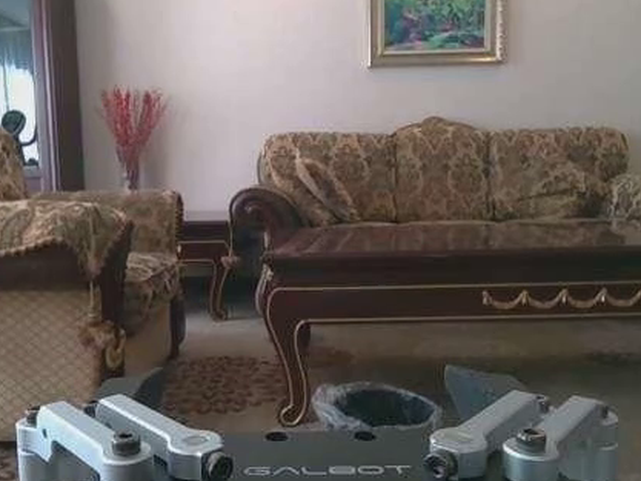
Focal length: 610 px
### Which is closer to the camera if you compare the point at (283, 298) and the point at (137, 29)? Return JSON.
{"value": "point at (283, 298)"}

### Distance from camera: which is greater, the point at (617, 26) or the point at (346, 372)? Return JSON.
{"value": "point at (617, 26)"}

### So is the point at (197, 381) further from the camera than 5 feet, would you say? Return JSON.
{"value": true}

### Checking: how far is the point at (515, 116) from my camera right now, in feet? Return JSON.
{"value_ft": 12.3}

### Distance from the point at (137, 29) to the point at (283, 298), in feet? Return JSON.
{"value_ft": 8.5}

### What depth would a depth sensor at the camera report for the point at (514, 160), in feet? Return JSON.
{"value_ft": 11.2}

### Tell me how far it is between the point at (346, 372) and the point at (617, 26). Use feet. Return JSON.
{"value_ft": 9.3}

